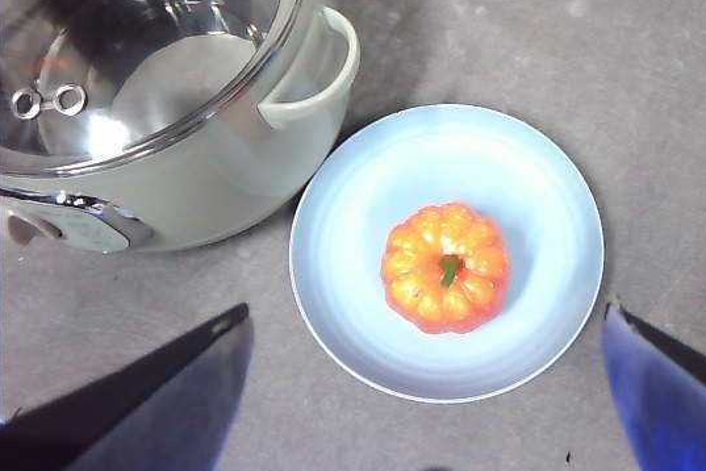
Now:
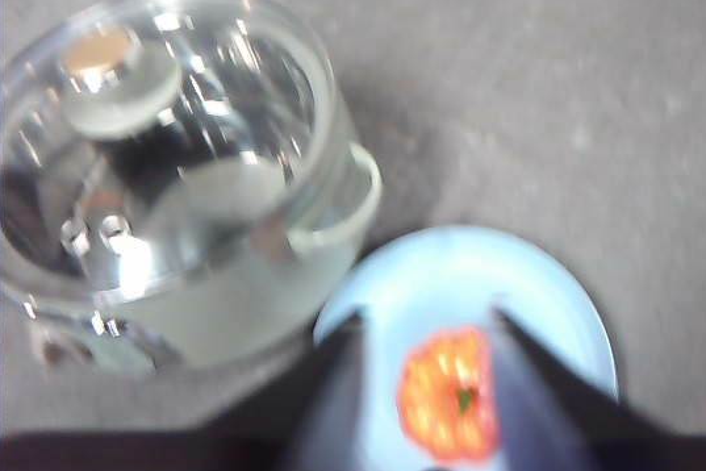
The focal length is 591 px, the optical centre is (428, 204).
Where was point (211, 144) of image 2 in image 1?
[176, 17]
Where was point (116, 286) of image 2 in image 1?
[81, 161]
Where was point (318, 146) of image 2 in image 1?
[287, 7]
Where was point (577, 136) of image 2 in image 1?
[573, 4]
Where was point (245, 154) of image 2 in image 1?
[214, 28]
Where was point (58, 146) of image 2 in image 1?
[8, 17]
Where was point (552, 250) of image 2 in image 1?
[543, 127]
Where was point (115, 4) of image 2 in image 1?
out of view
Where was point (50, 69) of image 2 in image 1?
out of view
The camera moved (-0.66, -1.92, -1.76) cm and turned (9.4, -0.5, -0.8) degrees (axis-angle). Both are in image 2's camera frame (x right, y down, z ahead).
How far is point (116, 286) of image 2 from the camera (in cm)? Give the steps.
Same point in image 1: (81, 161)
Lens distortion: small
Without the rotation = (81, 161) rotated by (-9.4, 0.5, 0.8) degrees = (88, 253)
Shift in y = 253 - 286 = -33 px
Pixels from centre = 253 - 204 = 49 px
Depth = (focal length * move down - pixels from centre * move ahead) / shift = (591 * (-1.92) - 49 * (-1.76)) / (-33) = (-1134.72 - (-86.24)) / (-33) = -1048.48 / (-33) = 31.8 cm
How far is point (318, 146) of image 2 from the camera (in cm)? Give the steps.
Same point in image 1: (287, 7)
Lens distortion: small
Without the rotation = (287, 7) rotated by (-9.4, 0.5, 0.8) degrees = (300, 108)
Shift in y = 108 - 146 = -38 px
Pixels from centre = 108 - 204 = -96 px
Depth = (focal length * move down - pixels from centre * move ahead) / shift = (591 * (-1.92) - (-96) * (-1.76)) / (-38) = (-1134.72 - 168.96) / (-38) = -1303.68 / (-38) = 34.3 cm
